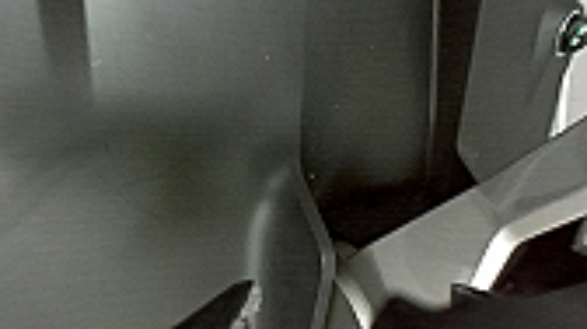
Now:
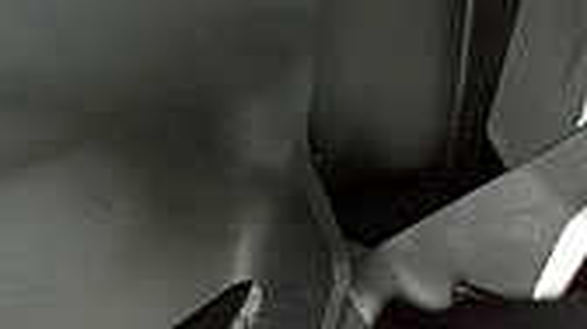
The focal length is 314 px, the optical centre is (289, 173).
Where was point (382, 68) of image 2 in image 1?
[360, 100]
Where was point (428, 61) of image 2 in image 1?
[400, 91]
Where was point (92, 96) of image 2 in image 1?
[144, 138]
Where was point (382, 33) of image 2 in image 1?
[358, 72]
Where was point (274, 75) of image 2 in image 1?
[270, 115]
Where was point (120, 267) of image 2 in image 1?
[160, 262]
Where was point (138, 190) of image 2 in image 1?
[173, 204]
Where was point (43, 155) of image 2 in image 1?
[111, 181]
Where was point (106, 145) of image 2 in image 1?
[152, 172]
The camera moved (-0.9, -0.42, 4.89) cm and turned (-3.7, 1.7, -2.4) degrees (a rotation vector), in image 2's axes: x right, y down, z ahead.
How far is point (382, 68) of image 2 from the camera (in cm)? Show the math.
Match in image 1: (360, 100)
Lens distortion: small
With the camera's turn undone = (360, 100) rotated by (3.7, -1.7, 2.4) degrees = (355, 82)
Parallax in x = 355 - 382 = -27 px
Pixels from centre = 355 - 289 = 66 px
Depth = (focal length · move right - pixels from centre · move ahead) / parallax = (314 · (-0.9) - 66 · 4.89) / (-27) = (-282.6 - 322.74) / (-27) = -605.34 / (-27) = 22.4 cm
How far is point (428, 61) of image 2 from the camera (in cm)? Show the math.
Match in image 1: (400, 91)
Lens distortion: small
With the camera's turn undone = (400, 91) rotated by (3.7, -1.7, 2.4) degrees = (395, 75)
Parallax in x = 395 - 428 = -33 px
Pixels from centre = 395 - 289 = 106 px
Depth = (focal length · move right - pixels from centre · move ahead) / parallax = (314 · (-0.9) - 106 · 4.89) / (-33) = (-282.6 - 518.34) / (-33) = -800.94 / (-33) = 24.3 cm
